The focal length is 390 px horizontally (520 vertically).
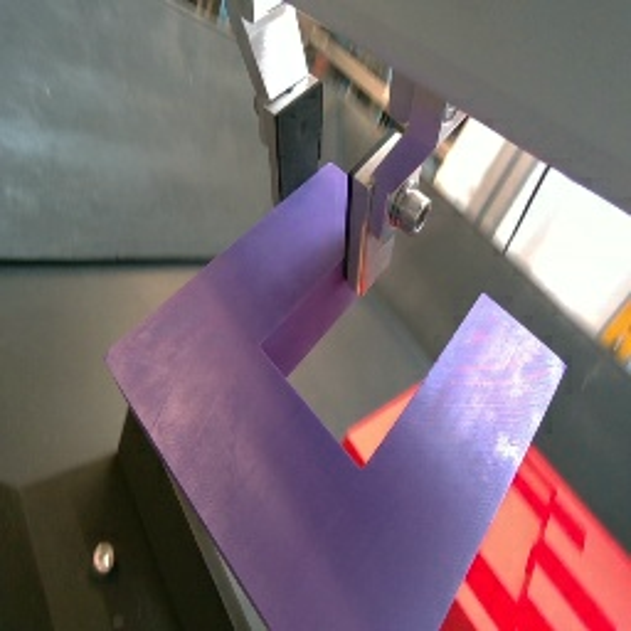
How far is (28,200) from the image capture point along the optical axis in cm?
29.2

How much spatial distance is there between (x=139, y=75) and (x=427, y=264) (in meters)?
0.397

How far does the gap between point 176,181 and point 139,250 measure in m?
0.071

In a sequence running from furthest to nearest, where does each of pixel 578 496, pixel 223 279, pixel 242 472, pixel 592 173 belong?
pixel 578 496 > pixel 223 279 > pixel 242 472 > pixel 592 173

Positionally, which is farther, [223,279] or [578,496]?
[578,496]

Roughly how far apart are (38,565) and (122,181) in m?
0.250

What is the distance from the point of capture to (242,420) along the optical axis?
0.493 ft

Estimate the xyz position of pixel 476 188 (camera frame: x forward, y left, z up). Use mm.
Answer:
(570, -251, 142)

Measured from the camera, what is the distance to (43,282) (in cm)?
29.3

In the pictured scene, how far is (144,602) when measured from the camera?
0.634 feet

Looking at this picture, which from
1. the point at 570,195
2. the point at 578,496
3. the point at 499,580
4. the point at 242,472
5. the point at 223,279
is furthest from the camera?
the point at 570,195

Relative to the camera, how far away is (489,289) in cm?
50.5

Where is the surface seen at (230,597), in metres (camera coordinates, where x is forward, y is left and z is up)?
(0.173, 0.035, -0.096)

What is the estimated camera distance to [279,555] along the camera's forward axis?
12.9cm

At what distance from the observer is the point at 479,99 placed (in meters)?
0.096

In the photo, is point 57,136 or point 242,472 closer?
point 242,472

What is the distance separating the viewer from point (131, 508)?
219mm

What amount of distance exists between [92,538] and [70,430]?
0.198 ft

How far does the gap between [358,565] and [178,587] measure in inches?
4.43

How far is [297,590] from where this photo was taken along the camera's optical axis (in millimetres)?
125

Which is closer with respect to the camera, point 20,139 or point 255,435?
point 255,435

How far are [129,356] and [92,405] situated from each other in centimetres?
11.8

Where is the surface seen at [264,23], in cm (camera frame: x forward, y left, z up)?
(16.8, 1.9, 9.6)
